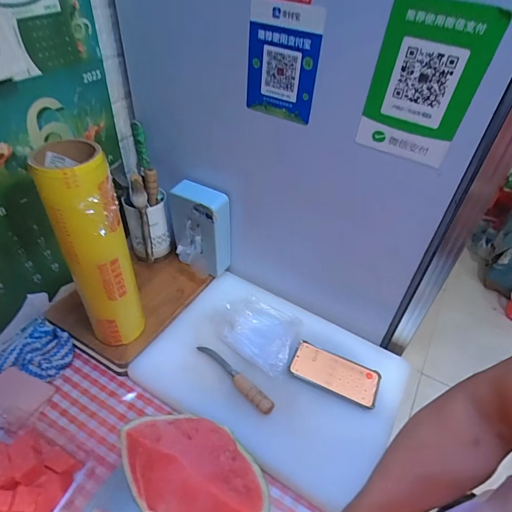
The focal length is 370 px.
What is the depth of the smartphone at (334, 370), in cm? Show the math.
Edges: (293, 356), (377, 392)
True size parallel to the image plane ≈ 16.4 cm
Size in pixels = √((377 − 293)² + (392 − 356)²) = 91 px
Depth = focal length × true size / size in pixels = 370 × 16.4 / 91 = 66.7 cm
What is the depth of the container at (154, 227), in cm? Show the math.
Edges: (128, 192), (138, 257)
True size parallel to the image plane ≈ 14.5 cm
Size in pixels = √((138 − 128)² + (257 − 192)²) = 66 px
Depth = focal length × true size / size in pixels = 370 × 14.5 / 66 = 81.3 cm
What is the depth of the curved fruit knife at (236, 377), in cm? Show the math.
Edges: (200, 346), (271, 411)
True size parallel to the image plane ≈ 16.9 cm
Size in pixels = √((271 − 200)² + (411 − 346)²) = 96 px
Depth = focal length × true size / size in pixels = 370 × 16.9 / 96 = 65.1 cm
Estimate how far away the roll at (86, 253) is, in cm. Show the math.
Edges: (57, 140), (133, 341)
True size parallel to the image plane ≈ 34.9 cm
Size in pixels = √((133 − 57)² + (341 − 140)²) = 215 px
Depth = focal length × true size / size in pixels = 370 × 34.9 / 215 = 60.1 cm
